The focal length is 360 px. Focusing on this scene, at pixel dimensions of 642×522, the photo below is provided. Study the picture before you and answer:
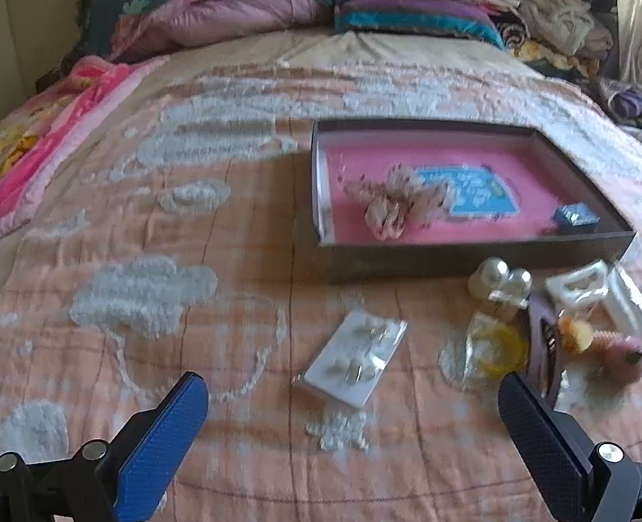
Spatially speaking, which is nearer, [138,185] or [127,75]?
[138,185]

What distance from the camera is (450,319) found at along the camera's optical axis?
23.8 cm

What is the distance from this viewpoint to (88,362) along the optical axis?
22.4cm

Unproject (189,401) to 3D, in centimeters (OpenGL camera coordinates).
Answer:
(-4.1, -4.2, -9.7)

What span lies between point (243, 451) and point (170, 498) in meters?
0.058

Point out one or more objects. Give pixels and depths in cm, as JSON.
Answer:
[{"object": "blue card", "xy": [474, 190], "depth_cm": 34.2}, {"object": "shallow tray", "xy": [468, 256], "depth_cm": 24.8}, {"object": "white earring card", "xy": [356, 359], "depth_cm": 21.0}, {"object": "small blue box", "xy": [574, 216], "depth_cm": 27.5}]

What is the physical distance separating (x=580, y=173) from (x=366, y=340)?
1.064 ft

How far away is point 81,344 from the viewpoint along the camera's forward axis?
23.4cm

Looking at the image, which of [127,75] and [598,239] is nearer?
[598,239]

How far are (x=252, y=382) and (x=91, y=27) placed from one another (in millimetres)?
1434

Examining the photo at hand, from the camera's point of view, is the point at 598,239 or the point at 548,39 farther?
the point at 548,39

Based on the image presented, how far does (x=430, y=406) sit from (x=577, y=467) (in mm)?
151

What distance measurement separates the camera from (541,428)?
0.072 meters

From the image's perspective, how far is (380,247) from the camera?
0.788 ft

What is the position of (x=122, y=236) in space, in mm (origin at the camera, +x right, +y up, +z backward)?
(-202, 27, -324)

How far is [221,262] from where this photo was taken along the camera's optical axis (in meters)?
0.289

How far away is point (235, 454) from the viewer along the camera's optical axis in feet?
0.606

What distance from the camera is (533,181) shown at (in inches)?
14.09
